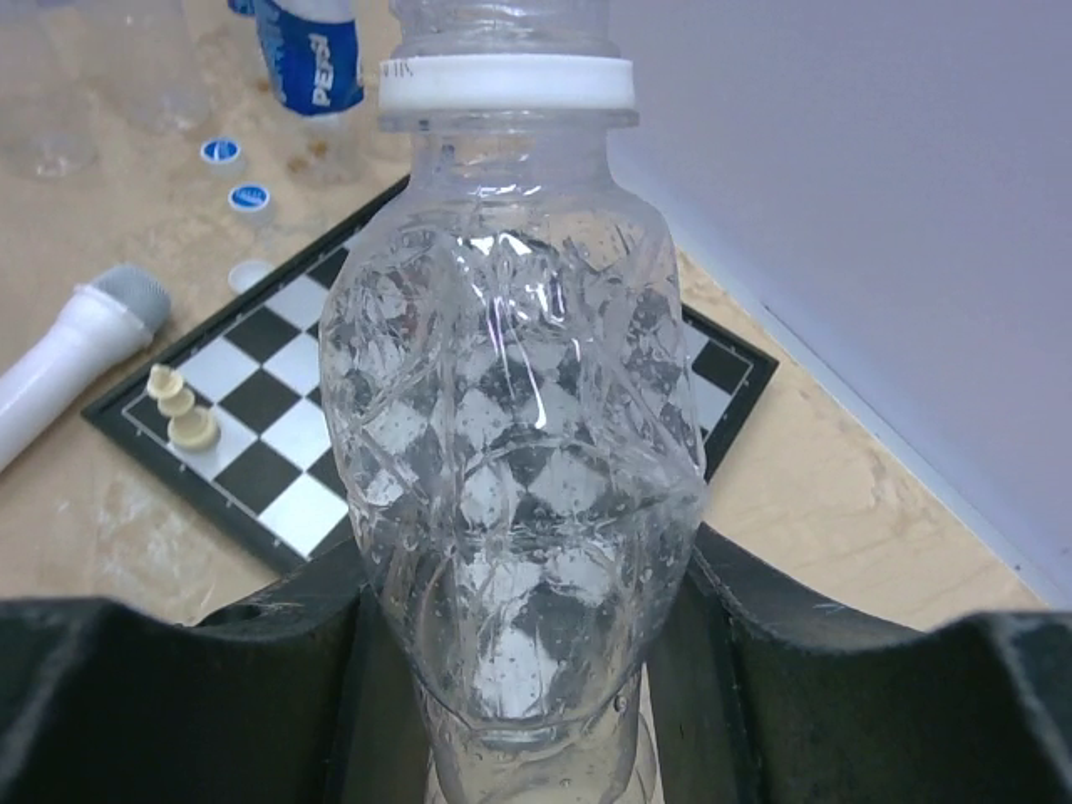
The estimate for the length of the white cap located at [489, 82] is 1.1 in.
